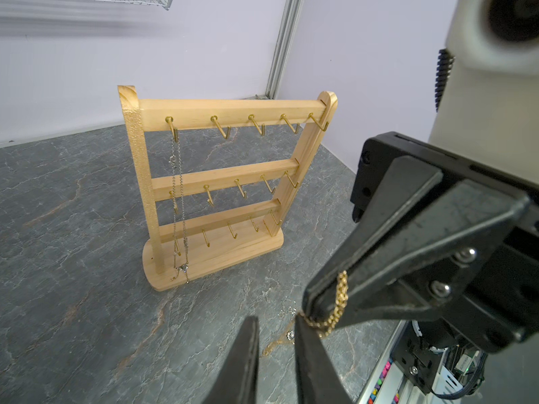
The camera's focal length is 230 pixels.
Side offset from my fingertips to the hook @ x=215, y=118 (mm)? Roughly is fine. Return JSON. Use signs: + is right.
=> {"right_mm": -56}
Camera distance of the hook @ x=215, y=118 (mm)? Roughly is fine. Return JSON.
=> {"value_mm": 218}
